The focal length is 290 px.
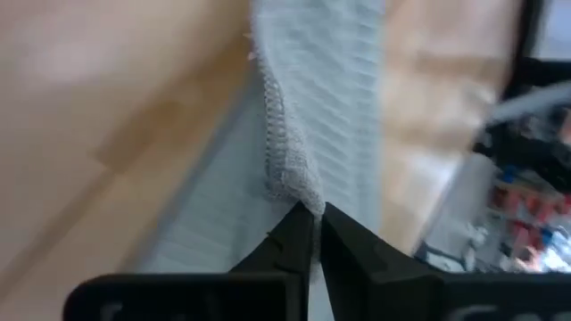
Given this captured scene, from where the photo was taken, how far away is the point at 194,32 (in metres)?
0.100

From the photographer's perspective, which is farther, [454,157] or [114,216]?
[454,157]

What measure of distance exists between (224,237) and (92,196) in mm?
63

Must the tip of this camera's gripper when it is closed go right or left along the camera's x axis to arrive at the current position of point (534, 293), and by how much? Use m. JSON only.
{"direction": "right", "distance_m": 0.020}

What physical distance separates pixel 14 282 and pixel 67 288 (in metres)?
0.015

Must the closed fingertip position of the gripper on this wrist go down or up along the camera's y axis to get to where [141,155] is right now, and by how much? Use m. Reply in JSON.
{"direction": "up", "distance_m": 0.022}

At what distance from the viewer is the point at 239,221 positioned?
0.144m

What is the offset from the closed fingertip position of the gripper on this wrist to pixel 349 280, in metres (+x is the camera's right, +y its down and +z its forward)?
(0.004, 0.008, -0.043)

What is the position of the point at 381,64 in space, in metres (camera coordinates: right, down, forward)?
(0.063, -0.067, 0.195)

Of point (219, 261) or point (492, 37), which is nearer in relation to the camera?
point (219, 261)

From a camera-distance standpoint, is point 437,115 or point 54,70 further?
point 437,115

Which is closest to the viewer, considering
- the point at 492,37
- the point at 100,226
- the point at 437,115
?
the point at 100,226

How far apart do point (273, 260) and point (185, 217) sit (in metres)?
0.070

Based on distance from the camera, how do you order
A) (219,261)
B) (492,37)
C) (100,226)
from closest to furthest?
(100,226) → (219,261) → (492,37)

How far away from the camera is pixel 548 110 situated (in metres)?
0.469

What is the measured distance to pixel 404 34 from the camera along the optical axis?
0.671 feet

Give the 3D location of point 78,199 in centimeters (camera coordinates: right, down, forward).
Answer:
(-6.6, 1.1, 9.1)

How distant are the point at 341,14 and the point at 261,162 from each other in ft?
0.269

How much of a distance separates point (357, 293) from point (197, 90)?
87 millimetres

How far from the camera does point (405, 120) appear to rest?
9.84 inches

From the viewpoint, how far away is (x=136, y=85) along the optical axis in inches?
3.65

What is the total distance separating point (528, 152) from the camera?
0.624 metres

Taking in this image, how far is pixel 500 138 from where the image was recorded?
623 mm

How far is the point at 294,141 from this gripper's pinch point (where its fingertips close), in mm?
33

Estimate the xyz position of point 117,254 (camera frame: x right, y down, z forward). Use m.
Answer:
(-0.062, 0.033, 0.105)

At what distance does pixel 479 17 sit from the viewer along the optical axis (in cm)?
30.4

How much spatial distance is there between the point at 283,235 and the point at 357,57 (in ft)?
0.391
